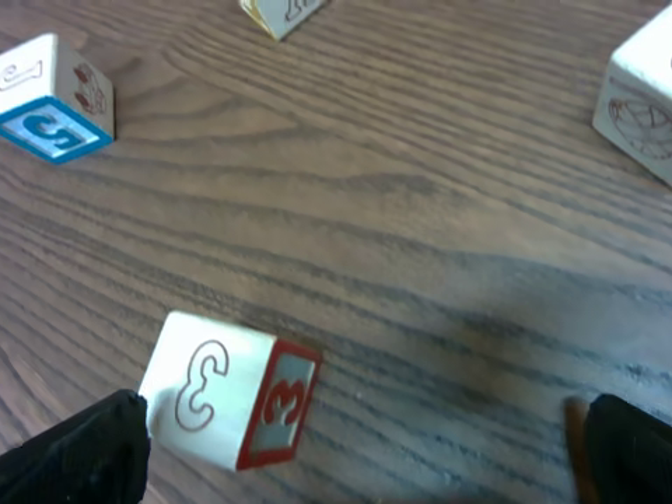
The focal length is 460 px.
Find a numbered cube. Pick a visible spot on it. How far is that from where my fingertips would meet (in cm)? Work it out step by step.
Where the fingertips would meet: at (375, 416), depth ≈ 9.5 cm
Numbered cube: at (49, 91), depth ≈ 15.5 cm
Forward = object depth − fingertip depth = 15.5 − 9.5 = 6.0 cm
Right of the fingertips ≈ -11.2 cm
Down from the fingertips ≈ -8.9 cm
Straight-line distance = √(forward² + right² + down²) = √(6.0² + (-11.2)² + (-8.9)²) = 15.5 cm
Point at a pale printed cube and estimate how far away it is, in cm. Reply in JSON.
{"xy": [230, 377], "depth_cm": 10.0}
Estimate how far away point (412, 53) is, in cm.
15.7
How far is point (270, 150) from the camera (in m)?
0.16
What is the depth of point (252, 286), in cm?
14.2
